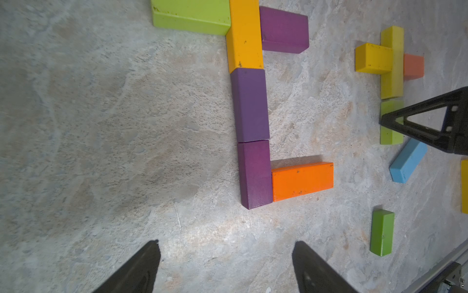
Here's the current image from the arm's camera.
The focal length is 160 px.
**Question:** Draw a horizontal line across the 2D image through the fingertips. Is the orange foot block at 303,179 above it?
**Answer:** Yes.

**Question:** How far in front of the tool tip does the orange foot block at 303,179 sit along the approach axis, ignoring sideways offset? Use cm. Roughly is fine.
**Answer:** ~8 cm.

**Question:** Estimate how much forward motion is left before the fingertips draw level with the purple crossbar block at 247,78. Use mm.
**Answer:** ~91 mm.

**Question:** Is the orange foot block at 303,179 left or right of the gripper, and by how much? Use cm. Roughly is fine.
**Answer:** Right: 8 cm.

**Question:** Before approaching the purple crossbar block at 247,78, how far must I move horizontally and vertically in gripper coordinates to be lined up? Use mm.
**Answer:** Right: 17 mm / up: 78 mm.

